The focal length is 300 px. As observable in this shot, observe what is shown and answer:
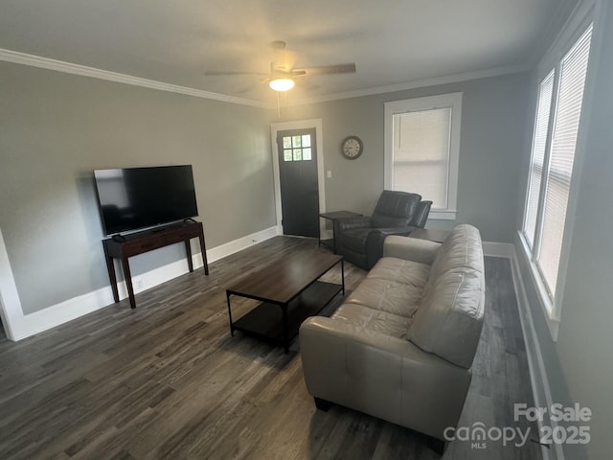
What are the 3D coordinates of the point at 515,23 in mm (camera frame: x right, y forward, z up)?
(1740, 2512, 1716)

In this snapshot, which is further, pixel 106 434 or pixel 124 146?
pixel 124 146

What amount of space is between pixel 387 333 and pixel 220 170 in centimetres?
381

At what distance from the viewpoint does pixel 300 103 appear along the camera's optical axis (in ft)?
17.5

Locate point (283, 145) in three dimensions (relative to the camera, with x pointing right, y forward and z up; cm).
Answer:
(-44, 568, 159)

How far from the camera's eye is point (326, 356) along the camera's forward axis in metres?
1.67

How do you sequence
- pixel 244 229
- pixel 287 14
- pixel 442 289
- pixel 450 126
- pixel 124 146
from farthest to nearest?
pixel 244 229
pixel 450 126
pixel 124 146
pixel 287 14
pixel 442 289

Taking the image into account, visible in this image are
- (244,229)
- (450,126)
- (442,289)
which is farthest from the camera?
(244,229)

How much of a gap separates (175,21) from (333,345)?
2.43 meters

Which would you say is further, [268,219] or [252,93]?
[268,219]

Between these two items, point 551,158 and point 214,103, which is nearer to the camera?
point 551,158

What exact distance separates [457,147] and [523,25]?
1.85 metres

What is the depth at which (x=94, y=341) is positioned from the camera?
2.74 meters

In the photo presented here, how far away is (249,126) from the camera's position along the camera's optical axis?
5238 millimetres

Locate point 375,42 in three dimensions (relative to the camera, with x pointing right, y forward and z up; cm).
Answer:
(63, 275, 170)

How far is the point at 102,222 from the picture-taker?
3.30 meters

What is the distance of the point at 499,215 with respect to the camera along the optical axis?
424 centimetres

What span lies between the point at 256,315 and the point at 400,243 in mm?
1612

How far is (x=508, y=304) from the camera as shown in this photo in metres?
3.00

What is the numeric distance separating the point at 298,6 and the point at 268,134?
147 inches

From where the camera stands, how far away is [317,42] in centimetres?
268

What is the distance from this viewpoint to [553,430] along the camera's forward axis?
1.51 m

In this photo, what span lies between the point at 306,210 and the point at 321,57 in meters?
3.01
